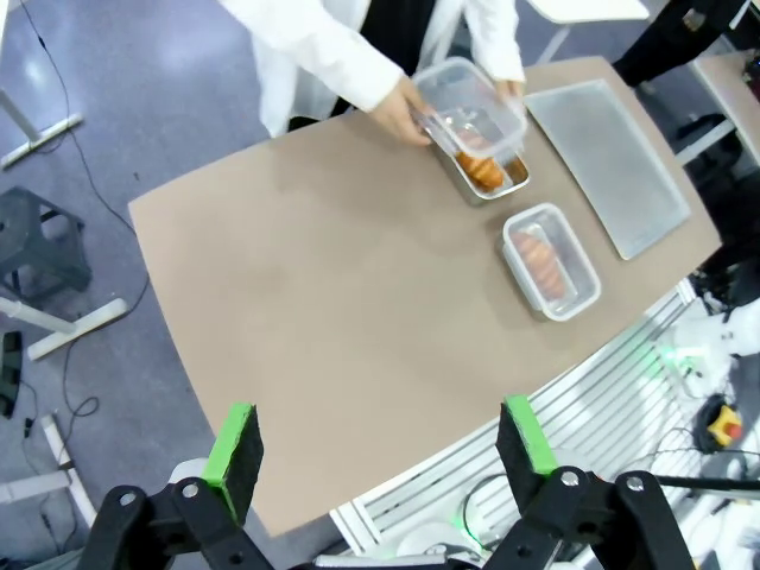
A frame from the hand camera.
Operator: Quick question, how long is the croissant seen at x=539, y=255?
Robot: 13.1 cm
